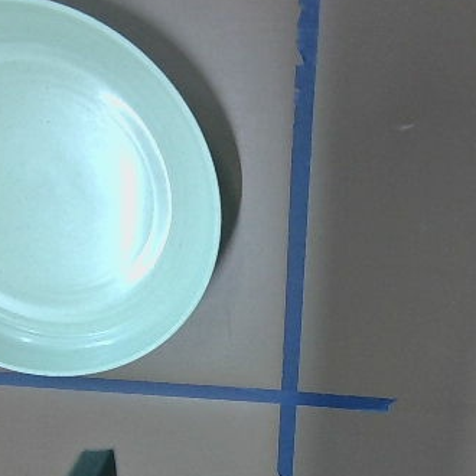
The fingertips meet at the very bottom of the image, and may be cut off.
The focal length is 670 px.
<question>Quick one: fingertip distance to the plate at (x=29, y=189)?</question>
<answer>26.1 cm.</answer>
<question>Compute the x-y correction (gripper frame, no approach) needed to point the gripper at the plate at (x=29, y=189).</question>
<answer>Left by 14.4 cm; up by 5.4 cm.</answer>
